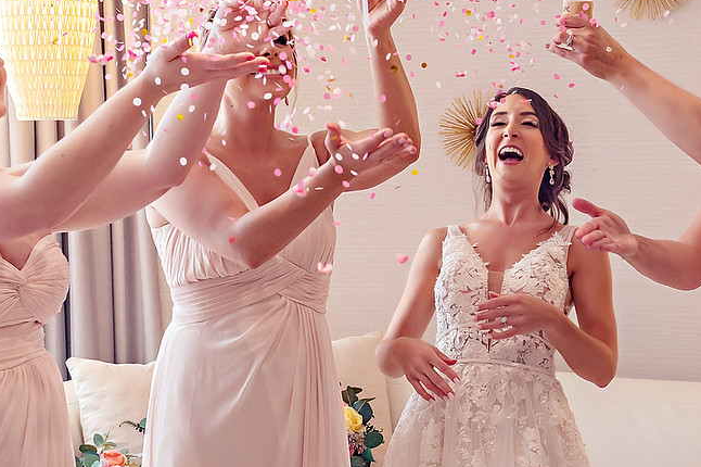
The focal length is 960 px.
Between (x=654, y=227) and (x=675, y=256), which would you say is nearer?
(x=675, y=256)

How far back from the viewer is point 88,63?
2.75 meters

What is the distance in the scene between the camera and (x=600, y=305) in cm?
224

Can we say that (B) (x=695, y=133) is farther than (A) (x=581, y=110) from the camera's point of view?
No

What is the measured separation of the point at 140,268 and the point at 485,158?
6.15 feet

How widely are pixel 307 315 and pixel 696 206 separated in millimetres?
1916

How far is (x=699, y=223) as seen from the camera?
2000 millimetres

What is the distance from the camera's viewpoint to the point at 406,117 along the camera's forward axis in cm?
193

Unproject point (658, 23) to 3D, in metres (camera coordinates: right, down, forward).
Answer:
(1.08, -0.74, 3.31)

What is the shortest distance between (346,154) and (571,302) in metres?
0.84

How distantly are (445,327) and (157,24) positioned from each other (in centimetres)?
97

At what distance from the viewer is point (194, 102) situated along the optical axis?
166cm

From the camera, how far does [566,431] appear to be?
2142mm

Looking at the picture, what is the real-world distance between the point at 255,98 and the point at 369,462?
5.26ft

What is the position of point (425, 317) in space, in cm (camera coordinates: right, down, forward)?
(18, 20, 233)

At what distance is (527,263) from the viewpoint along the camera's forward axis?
2222 mm

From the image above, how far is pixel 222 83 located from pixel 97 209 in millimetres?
372

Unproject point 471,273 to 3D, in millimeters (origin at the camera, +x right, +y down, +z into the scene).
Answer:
(284, 93, 2246)

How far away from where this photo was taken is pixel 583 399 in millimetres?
3204

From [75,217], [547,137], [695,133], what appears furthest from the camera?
[547,137]

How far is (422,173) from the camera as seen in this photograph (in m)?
3.59

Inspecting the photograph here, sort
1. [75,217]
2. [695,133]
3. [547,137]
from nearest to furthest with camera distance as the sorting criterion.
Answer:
[695,133] → [75,217] → [547,137]

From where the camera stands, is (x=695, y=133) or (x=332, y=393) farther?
(x=332, y=393)
